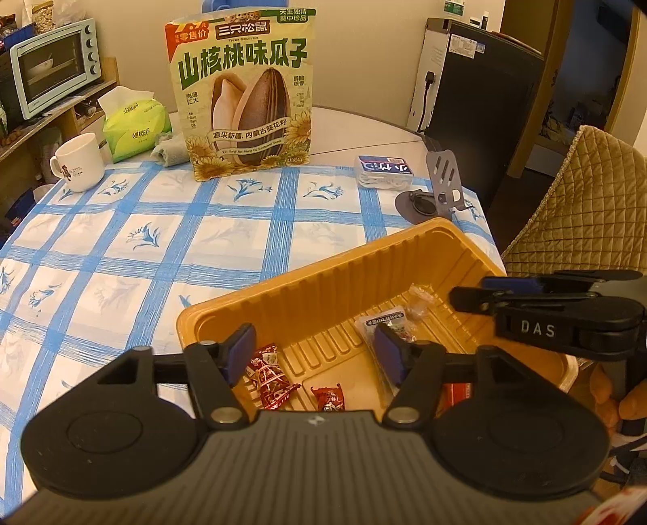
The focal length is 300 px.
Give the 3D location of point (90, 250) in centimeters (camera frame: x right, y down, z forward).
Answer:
(-30.1, -0.6, 32.2)

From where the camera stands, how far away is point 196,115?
0.356 m

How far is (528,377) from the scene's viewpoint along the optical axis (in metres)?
0.067

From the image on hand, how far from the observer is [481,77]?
61.0 cm

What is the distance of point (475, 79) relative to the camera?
0.619m

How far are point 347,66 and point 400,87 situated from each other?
8.05 inches

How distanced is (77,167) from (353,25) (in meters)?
0.927

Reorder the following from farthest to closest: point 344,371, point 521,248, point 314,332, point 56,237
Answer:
point 521,248 > point 56,237 > point 314,332 > point 344,371

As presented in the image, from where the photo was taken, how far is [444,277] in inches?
11.84

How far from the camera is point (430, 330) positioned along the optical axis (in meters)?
0.281

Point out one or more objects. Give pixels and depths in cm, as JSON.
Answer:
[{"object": "ribbed orange plastic tray", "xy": [324, 291], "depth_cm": 25.1}, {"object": "large green sunflower-seed bag", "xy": [243, 93], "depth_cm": 36.3}, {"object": "white printed sachet", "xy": [396, 316], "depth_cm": 26.4}, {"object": "blue-and-white checked cloth", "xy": [121, 250], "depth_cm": 32.6}]

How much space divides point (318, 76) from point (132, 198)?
835 mm

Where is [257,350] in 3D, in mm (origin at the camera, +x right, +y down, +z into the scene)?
(-48, 80, 240)

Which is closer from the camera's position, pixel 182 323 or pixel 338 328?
pixel 182 323

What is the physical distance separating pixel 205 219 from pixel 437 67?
0.732 metres

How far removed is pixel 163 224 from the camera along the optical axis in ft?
1.198

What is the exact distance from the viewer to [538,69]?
1.777ft

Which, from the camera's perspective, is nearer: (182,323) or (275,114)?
(182,323)
